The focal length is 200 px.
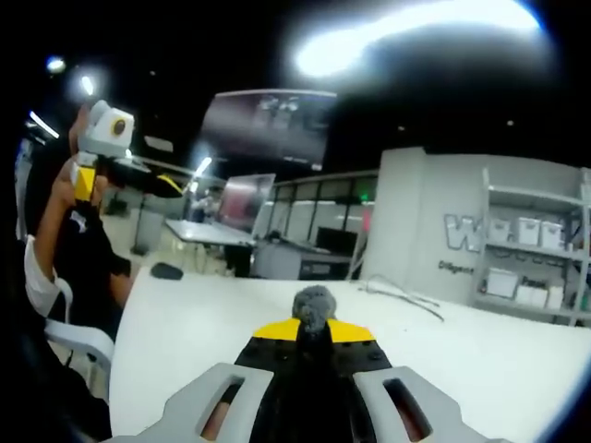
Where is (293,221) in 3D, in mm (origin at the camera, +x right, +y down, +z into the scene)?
(-393, -228, 5334)

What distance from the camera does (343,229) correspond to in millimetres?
4114

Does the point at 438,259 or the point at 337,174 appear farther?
the point at 337,174

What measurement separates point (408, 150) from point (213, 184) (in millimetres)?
4259

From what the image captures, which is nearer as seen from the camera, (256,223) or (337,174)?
(256,223)

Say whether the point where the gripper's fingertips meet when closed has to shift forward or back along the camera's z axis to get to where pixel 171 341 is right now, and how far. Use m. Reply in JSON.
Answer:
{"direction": "forward", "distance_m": 0.073}

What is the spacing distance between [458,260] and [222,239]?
8.722 ft

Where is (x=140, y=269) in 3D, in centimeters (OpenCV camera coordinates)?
(-46.3, 11.0, 39.1)

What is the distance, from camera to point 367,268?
9.102 ft

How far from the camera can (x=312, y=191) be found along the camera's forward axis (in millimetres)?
5038

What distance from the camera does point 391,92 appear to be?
6.205 ft

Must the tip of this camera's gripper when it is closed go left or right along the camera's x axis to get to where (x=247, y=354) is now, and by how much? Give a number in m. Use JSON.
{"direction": "left", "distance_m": 0.035}

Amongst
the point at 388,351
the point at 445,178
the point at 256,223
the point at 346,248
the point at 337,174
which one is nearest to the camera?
the point at 388,351

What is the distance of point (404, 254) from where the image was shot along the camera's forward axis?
2456 mm

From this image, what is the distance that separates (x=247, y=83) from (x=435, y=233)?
11.491ft

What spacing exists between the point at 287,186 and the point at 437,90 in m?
4.821

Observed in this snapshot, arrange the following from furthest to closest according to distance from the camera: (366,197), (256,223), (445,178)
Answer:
(366,197)
(445,178)
(256,223)

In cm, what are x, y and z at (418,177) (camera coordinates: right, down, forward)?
(159.8, -76.0, 244.2)

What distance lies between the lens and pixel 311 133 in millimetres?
663

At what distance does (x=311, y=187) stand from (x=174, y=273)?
15.874ft

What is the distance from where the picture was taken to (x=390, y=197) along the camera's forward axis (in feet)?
8.963

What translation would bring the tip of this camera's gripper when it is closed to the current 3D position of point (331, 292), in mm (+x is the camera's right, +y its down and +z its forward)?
(83, 184, 605)

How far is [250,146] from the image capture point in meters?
0.700

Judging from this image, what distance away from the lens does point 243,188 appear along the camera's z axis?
766 millimetres

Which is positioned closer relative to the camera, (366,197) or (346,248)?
(346,248)

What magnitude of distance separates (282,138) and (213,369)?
74.6cm

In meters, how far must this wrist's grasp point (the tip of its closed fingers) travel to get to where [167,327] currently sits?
0.277
